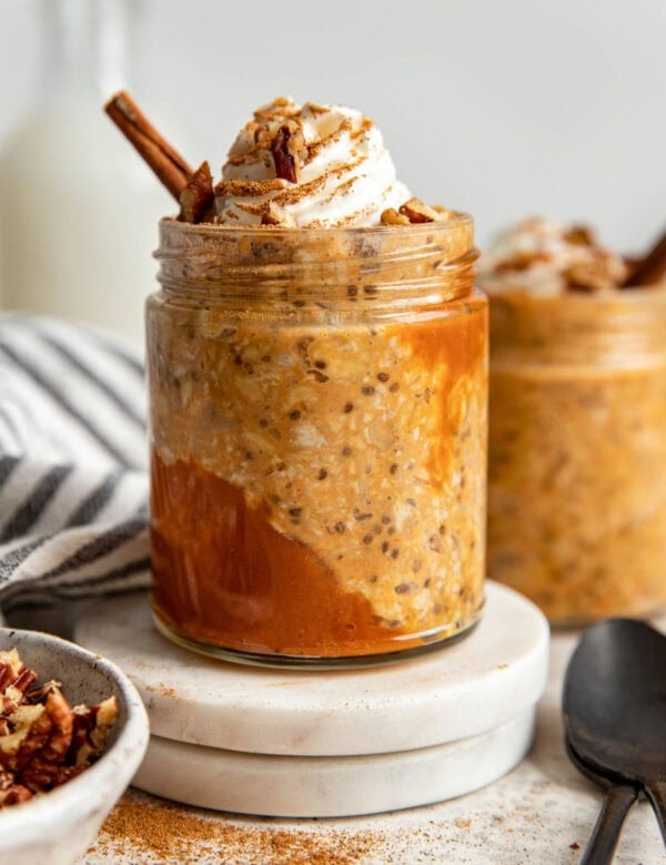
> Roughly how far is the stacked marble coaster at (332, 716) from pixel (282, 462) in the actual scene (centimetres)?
5.4 centimetres.
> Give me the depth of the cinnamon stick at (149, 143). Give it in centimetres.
42.5 centimetres.
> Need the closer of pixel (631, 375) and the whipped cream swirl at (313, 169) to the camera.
The whipped cream swirl at (313, 169).
